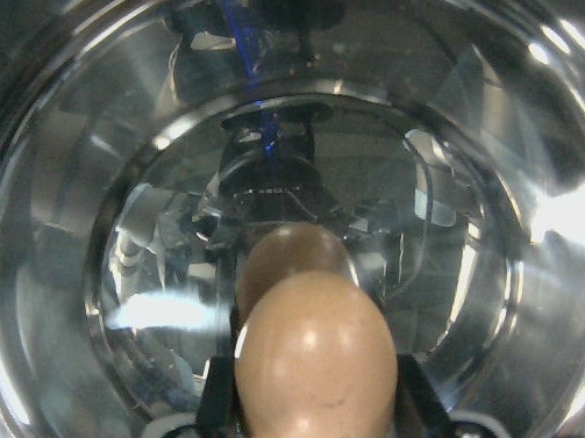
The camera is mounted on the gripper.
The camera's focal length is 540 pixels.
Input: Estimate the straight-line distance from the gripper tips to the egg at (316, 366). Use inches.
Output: Approximately 2.1 in.
